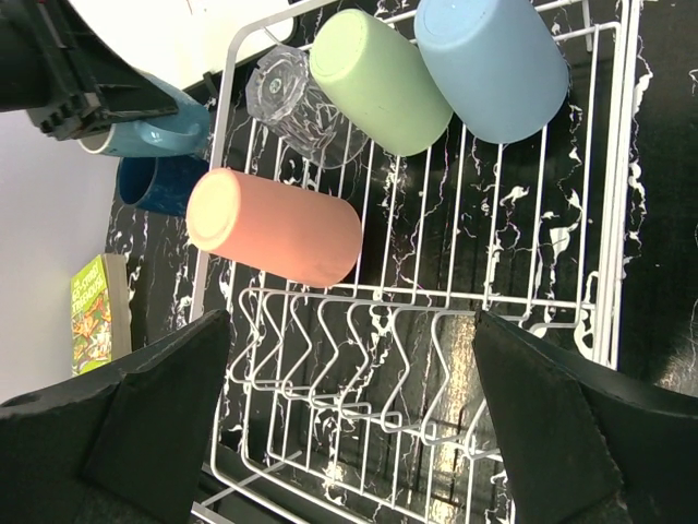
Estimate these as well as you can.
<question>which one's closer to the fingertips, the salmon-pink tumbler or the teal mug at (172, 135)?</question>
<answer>the salmon-pink tumbler</answer>
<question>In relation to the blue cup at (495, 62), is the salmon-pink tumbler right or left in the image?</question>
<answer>left</answer>
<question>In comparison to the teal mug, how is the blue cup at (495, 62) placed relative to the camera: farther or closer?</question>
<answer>closer</answer>
